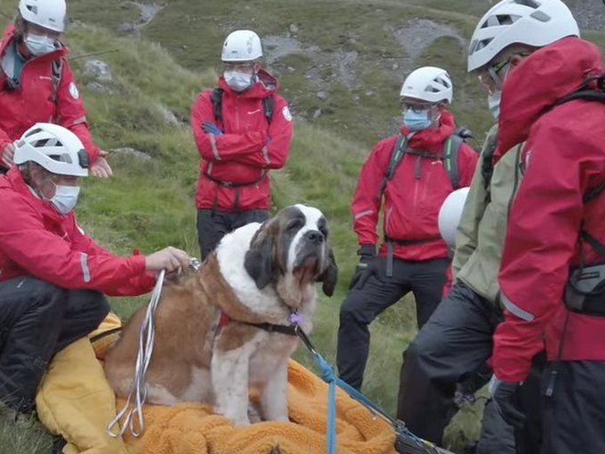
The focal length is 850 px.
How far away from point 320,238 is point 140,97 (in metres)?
13.0

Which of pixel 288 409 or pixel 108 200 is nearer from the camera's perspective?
pixel 288 409

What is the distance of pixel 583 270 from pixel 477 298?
4.54 feet

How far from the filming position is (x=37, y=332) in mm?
5203

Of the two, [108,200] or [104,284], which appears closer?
[104,284]

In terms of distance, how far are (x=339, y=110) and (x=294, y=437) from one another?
38.1 metres

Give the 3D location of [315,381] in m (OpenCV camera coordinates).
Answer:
(0.10, 1.13, 6.25)

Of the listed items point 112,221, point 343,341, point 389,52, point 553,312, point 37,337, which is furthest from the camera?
point 389,52

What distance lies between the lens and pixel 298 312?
5500mm

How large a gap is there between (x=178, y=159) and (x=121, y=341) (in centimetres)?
928

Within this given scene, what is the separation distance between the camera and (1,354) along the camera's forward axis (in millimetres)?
5307

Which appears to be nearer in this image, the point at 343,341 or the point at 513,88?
the point at 513,88

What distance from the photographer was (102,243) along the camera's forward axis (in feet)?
33.6

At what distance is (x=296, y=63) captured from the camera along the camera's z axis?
48628 mm

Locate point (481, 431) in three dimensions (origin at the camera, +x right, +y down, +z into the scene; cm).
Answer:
(126, 144, 609)

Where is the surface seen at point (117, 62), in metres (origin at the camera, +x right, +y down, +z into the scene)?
(-4.42, -3.95, 20.16)

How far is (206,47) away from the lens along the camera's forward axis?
47.8m

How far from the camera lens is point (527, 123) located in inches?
152

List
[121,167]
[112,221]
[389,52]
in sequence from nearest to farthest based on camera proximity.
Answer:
[112,221] → [121,167] → [389,52]

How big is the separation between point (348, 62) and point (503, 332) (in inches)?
1842

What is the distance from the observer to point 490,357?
16.6 ft

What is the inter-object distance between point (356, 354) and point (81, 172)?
2.77m

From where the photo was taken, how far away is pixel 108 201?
11954mm
